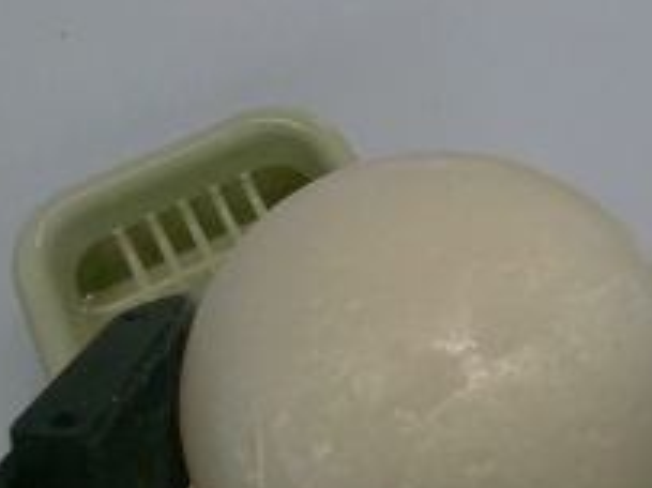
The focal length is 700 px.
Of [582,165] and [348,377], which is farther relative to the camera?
[582,165]

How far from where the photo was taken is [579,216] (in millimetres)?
83

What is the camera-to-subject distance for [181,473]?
0.087m

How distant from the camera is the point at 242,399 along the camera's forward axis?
0.252 ft

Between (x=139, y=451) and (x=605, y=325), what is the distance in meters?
0.053

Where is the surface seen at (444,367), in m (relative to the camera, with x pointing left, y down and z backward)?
(-0.013, 0.013, -0.072)

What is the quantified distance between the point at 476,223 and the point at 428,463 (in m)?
0.028

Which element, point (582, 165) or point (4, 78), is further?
point (4, 78)

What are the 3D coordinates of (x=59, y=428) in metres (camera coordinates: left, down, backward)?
(0.026, 0.018, -0.067)

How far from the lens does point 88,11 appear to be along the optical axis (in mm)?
246

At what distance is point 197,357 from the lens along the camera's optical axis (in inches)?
3.30

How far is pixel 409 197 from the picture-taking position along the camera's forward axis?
0.279 feet

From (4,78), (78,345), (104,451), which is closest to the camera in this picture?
(104,451)

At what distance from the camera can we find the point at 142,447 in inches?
3.00

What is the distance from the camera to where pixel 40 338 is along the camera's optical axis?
0.512ft

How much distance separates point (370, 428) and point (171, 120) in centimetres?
17.0

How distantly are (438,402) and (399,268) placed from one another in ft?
0.052

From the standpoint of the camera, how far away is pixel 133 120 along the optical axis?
223mm

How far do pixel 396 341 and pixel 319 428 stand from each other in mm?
12

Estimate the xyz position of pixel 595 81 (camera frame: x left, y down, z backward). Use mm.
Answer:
(-86, -51, -222)

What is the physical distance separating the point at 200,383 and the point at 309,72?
0.539 ft

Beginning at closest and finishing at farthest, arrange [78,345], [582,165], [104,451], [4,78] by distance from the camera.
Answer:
[104,451]
[78,345]
[582,165]
[4,78]
